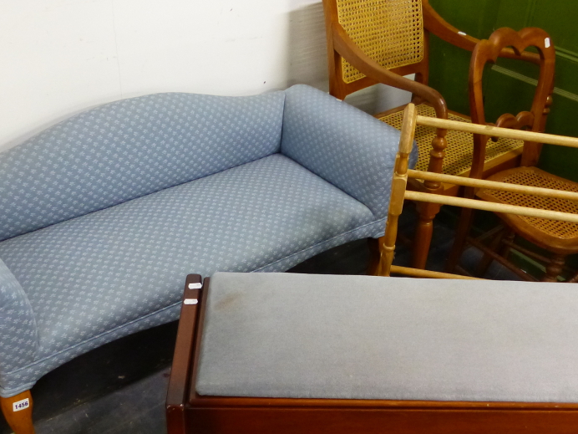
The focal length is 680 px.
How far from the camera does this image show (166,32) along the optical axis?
87.4 inches

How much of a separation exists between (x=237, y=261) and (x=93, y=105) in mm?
712

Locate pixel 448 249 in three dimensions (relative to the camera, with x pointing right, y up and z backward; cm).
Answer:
(65, -13, -272)

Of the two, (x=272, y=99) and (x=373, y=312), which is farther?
(x=272, y=99)

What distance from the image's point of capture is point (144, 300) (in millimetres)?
1757

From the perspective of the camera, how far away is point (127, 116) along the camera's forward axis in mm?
2088

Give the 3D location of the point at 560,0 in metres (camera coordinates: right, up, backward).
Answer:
(0.94, 0.75, -2.35)

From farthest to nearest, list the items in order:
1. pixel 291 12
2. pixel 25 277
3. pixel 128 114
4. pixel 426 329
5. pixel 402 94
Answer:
pixel 402 94, pixel 291 12, pixel 128 114, pixel 25 277, pixel 426 329

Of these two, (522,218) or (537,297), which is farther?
(522,218)

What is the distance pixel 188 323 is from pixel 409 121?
712 millimetres

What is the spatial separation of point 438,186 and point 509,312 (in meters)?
0.69

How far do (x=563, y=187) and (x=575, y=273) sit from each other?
32 centimetres

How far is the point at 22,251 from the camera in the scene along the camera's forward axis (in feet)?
6.17

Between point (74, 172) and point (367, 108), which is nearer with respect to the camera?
point (74, 172)

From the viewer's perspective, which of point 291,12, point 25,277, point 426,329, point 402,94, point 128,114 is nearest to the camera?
point 426,329

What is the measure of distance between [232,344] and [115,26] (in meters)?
1.19

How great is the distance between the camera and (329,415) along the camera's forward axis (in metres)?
1.27

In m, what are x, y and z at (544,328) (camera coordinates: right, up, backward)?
(0.55, -0.24, -1.41)

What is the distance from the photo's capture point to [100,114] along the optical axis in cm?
206

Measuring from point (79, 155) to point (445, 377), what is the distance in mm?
1265

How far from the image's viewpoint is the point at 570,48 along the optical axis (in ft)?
7.78

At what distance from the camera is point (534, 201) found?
7.14 ft

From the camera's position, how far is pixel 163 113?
2147mm
